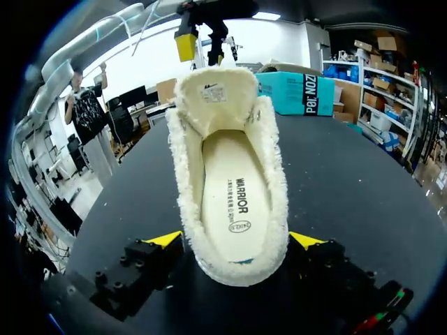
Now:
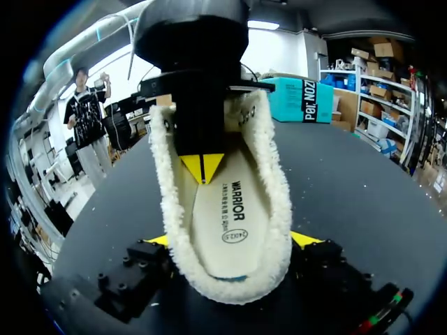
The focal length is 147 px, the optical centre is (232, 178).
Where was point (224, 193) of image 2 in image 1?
[229, 189]
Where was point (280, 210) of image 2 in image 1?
[278, 205]
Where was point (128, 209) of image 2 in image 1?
[139, 203]
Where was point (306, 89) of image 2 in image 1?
[307, 83]
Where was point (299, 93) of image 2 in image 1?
[300, 87]
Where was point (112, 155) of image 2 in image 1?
[115, 149]
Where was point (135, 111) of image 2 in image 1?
[137, 104]
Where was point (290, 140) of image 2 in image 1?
[291, 134]
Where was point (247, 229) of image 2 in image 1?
[250, 221]
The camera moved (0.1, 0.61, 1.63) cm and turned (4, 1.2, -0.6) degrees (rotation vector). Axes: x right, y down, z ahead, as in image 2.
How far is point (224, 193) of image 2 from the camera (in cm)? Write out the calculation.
Same point in image 1: (229, 189)
Lens distortion: small
With the camera's turn undone = (229, 189) rotated by (-4, -1.2, 0.6) degrees = (226, 199)
Parallax in y = 199 - 193 = 6 px, too small to triangulate
Estimated depth ≈ 12.4 cm
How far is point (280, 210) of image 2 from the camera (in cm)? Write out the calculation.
Same point in image 1: (278, 205)
Lens distortion: small
With the camera's turn undone = (278, 205) rotated by (-4, -1.2, 0.6) degrees = (275, 216)
Parallax in y = 216 - 210 = 6 px, too small to triangulate
Estimated depth ≈ 7.1 cm
